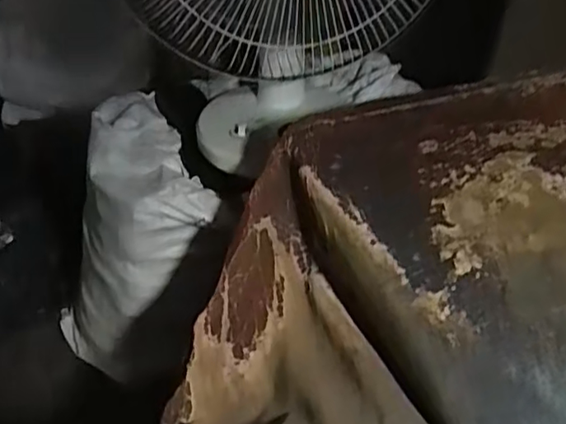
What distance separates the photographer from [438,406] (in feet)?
1.41

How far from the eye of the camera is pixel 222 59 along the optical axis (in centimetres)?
64.5

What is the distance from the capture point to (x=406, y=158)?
62.0 cm

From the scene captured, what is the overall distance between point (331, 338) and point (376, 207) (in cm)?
13.4

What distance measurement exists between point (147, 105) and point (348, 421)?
0.64 metres

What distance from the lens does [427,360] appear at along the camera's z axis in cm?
44.9

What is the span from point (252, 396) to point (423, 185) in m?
0.26

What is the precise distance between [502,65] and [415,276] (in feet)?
1.23

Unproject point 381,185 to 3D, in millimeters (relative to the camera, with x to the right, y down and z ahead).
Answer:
(98, -26, 592)

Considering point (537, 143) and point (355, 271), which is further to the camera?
point (537, 143)

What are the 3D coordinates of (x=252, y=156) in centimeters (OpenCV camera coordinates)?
(-4.0, -7.3, 79.2)

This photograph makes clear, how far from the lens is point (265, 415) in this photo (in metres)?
0.50

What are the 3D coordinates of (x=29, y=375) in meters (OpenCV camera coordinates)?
(-0.467, 0.300, 1.098)

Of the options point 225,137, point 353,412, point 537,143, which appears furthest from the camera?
point 225,137

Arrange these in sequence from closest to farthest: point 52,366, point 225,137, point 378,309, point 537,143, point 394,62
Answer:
point 378,309, point 537,143, point 225,137, point 394,62, point 52,366

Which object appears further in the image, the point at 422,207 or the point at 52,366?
the point at 52,366

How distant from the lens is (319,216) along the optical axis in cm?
58.2

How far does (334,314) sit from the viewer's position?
1.800 ft

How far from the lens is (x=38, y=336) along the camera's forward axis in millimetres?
1089

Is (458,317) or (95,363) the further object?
(95,363)

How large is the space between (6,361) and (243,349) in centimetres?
72.5

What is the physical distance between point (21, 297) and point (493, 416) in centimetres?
92.9

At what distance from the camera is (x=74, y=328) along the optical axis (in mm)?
1056
